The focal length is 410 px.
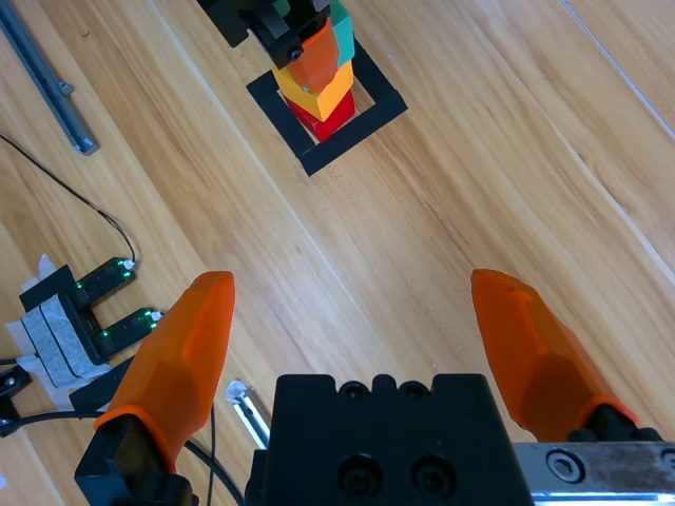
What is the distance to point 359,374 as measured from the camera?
0.342 m

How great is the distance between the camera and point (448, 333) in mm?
336

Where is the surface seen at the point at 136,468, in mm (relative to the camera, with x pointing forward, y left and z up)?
(79, 39, -40)

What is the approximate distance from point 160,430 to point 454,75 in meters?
0.351

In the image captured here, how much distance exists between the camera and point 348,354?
1.129ft

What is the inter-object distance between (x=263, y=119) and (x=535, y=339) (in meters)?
0.317

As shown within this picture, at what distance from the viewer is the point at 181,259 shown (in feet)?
1.193

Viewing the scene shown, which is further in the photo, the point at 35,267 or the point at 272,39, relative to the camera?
the point at 35,267

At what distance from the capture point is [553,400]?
0.102 meters

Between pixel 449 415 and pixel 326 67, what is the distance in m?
0.208

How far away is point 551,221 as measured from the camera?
13.07 inches

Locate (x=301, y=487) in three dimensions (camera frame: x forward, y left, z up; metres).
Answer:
(0.063, 0.006, -0.035)

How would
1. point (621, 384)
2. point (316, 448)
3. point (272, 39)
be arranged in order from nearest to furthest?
point (316, 448), point (272, 39), point (621, 384)

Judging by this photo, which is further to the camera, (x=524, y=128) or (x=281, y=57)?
(x=524, y=128)

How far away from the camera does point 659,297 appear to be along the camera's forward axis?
0.320 metres

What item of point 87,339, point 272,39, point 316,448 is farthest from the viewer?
point 87,339

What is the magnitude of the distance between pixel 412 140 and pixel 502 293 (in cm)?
24.9

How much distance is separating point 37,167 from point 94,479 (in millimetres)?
412

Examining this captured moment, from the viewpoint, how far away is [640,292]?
1.056 feet

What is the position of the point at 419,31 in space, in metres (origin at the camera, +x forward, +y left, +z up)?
(0.352, -0.070, 0.198)

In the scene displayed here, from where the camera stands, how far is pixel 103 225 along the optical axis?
1.225 feet

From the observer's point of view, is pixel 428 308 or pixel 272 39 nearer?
pixel 272 39

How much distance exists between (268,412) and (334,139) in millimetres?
239
